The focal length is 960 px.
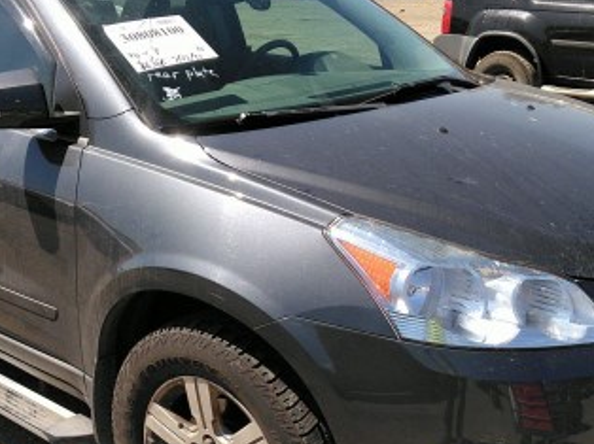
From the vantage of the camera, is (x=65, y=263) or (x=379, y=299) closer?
(x=379, y=299)

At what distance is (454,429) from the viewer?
231 centimetres

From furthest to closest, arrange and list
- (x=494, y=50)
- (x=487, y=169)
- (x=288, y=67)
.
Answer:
(x=494, y=50), (x=288, y=67), (x=487, y=169)

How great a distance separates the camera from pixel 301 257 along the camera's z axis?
2.46m

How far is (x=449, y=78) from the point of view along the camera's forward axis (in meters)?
3.80

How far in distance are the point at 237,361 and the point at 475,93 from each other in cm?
161

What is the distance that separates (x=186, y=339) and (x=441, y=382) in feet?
2.52

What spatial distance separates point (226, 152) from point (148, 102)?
0.37 meters

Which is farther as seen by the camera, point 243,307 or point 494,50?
point 494,50

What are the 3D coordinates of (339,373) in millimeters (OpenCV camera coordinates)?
(105, 374, 2374)

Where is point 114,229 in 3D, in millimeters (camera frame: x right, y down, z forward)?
(-542, 22, 2839)

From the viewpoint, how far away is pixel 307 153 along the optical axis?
279 cm

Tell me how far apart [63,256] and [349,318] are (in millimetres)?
1107

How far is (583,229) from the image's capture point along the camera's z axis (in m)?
2.57

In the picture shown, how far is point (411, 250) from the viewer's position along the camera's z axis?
95.1 inches

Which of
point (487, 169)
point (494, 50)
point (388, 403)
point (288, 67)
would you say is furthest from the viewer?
point (494, 50)

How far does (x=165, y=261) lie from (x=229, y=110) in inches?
24.6

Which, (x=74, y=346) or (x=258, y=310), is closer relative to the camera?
(x=258, y=310)

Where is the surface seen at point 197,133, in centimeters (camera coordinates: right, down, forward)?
(-30, -27, 290)

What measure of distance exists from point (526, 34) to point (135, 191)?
8216 mm

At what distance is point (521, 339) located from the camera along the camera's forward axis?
2313mm

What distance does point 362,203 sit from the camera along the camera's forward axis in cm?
254

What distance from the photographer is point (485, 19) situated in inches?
419
